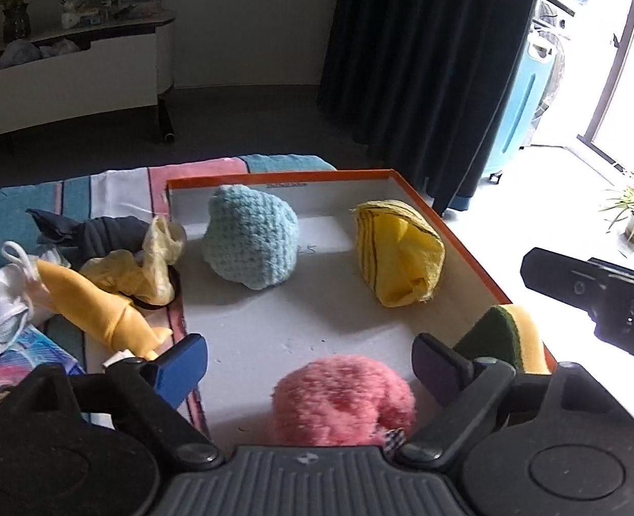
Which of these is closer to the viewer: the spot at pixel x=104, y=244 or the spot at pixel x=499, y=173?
The nearer one is the spot at pixel x=104, y=244.
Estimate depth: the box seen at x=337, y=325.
Maybe 277 mm.
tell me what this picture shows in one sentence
a black gripper is held over a shallow white tray with an orange rim, with soft, colourful items in and around it.
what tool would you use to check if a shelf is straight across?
a spirit level
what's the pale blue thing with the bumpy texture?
a crocheted ball
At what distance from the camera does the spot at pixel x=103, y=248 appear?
The spot at pixel x=103, y=248 sits about 266 mm away.
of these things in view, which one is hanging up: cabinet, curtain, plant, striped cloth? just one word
curtain
